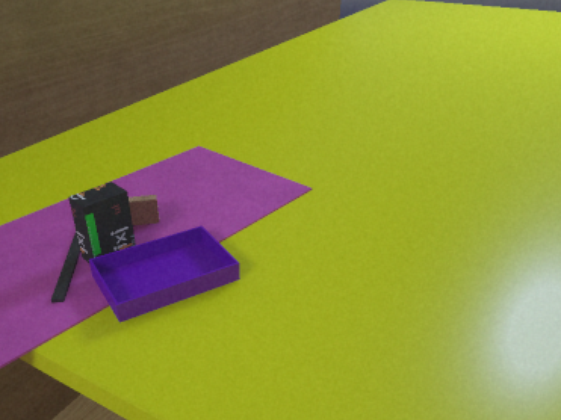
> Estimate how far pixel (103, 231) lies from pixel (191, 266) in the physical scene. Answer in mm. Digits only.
93
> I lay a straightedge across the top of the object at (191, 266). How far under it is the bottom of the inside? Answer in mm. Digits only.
18
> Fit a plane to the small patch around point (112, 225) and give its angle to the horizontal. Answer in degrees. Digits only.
90
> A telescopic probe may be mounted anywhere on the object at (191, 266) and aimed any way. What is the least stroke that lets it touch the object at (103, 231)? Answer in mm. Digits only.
7
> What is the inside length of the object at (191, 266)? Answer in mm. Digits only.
119
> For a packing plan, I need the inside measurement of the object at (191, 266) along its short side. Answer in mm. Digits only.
78
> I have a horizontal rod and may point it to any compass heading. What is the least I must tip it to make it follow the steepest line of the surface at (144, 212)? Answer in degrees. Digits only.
90
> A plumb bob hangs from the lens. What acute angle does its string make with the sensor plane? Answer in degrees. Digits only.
29
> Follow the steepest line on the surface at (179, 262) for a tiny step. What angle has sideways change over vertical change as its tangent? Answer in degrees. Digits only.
90
